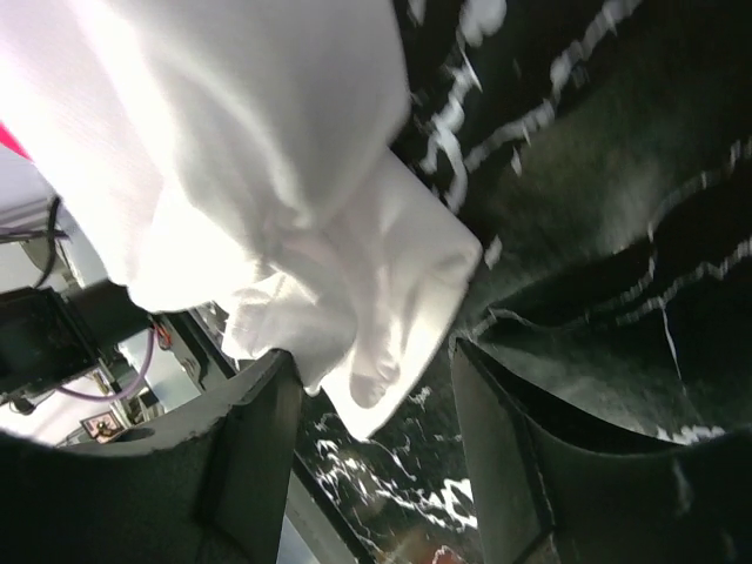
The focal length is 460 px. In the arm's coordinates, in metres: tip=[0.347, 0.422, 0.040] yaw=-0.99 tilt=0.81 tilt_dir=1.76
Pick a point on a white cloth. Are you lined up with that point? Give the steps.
White cloth: pixel (209, 138)
Spot straight below the gripper: (416, 319)
Offset right in the image ≈ -0.024 m
Offset up in the image ≈ 0.069 m
Image right, in the arm's axes = (cos(yaw), sin(yaw)) = (cos(-0.99), sin(-0.99)) = (0.549, -0.836)
Image up, in the arm's axes = (-sin(yaw), cos(yaw)) = (0.836, 0.549)
Move = offset right · image right + offset up · image up = -0.024 · (0.549, -0.836) + 0.069 · (0.836, 0.549) = (0.045, 0.058) m
New position = tip + move = (0.347, 0.422) + (0.045, 0.058) = (0.392, 0.480) m
Distance to move = √(0.045² + 0.058²) = 0.073 m
Lined up (within 0.02 m)? 0.073 ≥ 0.02, so no
